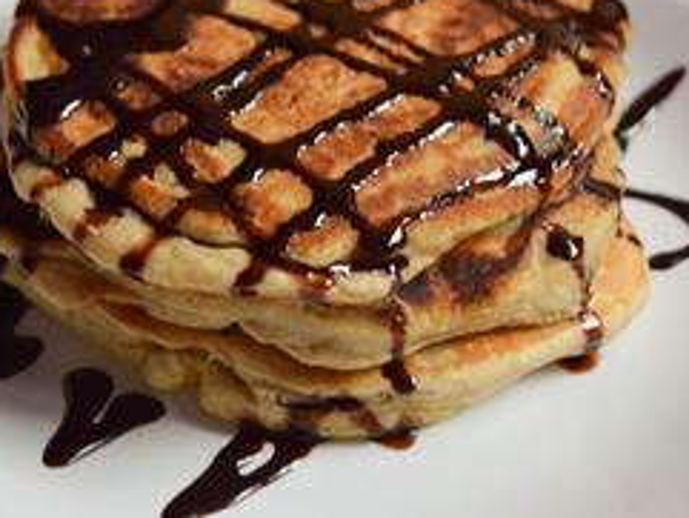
**How far off is the pancake located at <290, 382> from the top pancake located at <295, 90>?**
6.2 cm

**What's the range from the camera to the pancake located at <290, 382>?**
44.5 cm

**How distant is pixel <435, 390> from pixel <284, 178>?**
5.2 cm

**What's the distance to the top pancake located at <295, 90> from the camera position?**
46.5 cm

**Guess how far pixel <204, 256> is from the lens.**
43.2 cm

**Where along the depth axis is pixel <284, 178>, counting from the camera?**
44.5 cm

**In three-dimensional space, how far apart are pixel <298, 367> and pixel <204, 256>?**
3.4 cm

